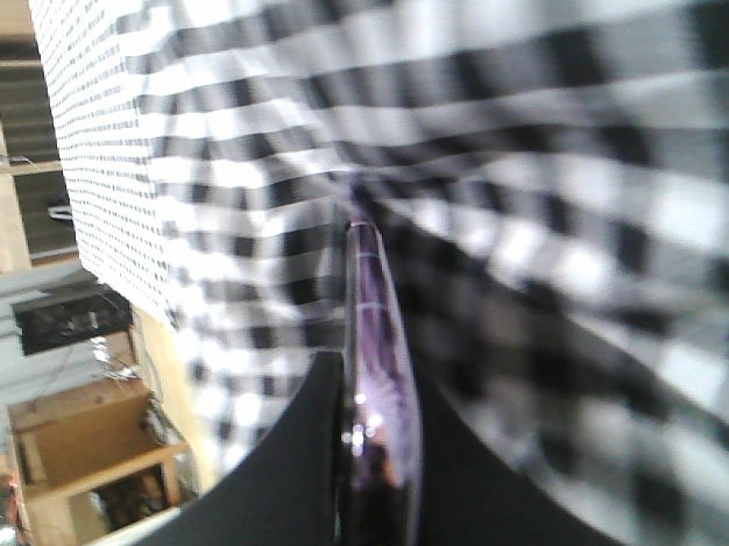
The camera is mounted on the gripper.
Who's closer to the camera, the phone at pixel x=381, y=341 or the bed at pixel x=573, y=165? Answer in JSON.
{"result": "phone"}

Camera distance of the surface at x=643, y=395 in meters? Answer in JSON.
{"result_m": 0.148}

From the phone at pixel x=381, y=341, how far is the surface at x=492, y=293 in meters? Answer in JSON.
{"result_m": 0.079}

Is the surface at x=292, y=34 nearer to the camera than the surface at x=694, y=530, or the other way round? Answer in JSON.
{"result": "surface at x=694, y=530"}

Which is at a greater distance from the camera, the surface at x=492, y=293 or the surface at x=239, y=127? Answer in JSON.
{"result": "surface at x=239, y=127"}

